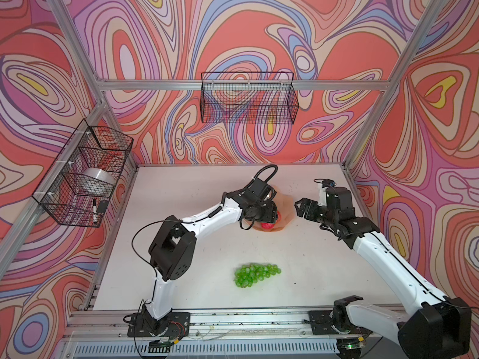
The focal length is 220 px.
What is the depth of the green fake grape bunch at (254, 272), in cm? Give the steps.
Actual size ≈ 15.6 cm
Endpoints: (235, 281), (272, 263)
Size in pixels = √((272 - 235)² + (281 - 263)²) = 41 px
Distance = focal length · actual size / size in pixels = 220 · 15.6 / 41 = 83.7 cm
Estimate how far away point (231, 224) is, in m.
0.619
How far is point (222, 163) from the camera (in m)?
1.277
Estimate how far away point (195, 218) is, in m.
0.542
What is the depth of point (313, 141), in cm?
117.7
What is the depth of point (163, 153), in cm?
121.8
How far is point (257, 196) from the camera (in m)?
0.700
